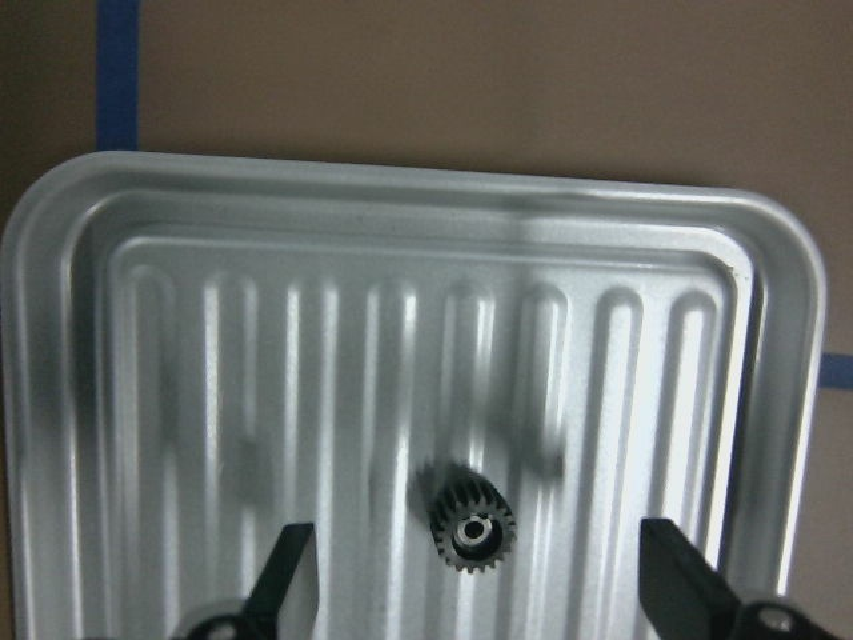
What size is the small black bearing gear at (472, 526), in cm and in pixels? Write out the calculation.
True size ≈ 2.2 cm
Edge pixels: (456, 482), (488, 565)
Apparent size = √((488 − 456)² + (565 − 482)²) = 89 px
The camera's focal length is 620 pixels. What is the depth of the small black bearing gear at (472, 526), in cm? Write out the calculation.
Depth = focal length × true size / apparent size = 620 × 2.2 / 89 = 15.3 cm
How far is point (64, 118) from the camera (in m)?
0.15
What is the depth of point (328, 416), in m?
0.16
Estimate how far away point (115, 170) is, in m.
0.14
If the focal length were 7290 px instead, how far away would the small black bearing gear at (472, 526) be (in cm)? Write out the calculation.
Depth = focal length × true size / apparent size = 7290 × 2.2 / 89 = 180.2 cm
